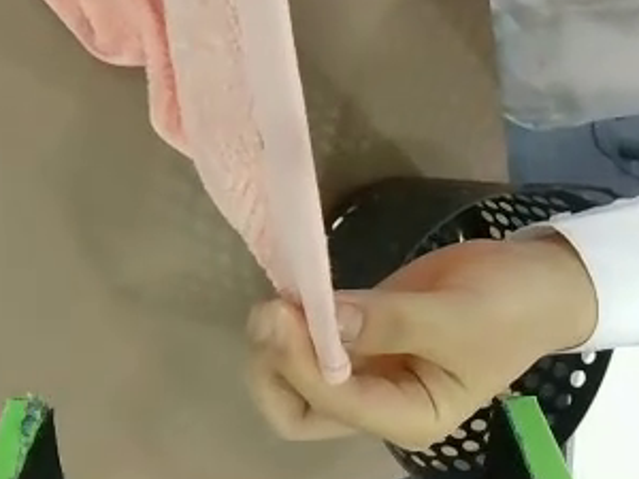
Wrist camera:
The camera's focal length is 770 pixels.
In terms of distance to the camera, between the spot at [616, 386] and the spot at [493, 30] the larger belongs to the spot at [616, 386].
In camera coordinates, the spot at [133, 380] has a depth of 67 cm.
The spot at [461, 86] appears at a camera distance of 73 cm.
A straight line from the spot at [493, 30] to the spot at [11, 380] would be 55 cm long.
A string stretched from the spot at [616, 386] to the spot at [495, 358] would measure 69 cm.
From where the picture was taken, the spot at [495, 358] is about 33 cm away.
